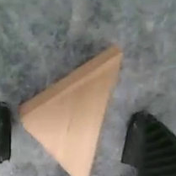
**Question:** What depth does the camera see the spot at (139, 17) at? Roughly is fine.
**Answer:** 110 mm

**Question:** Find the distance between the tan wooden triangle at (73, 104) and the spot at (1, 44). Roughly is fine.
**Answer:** 28 mm

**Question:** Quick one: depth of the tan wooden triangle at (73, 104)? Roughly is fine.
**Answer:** 113 mm

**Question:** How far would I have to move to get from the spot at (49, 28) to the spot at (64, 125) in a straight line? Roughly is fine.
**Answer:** 29 mm

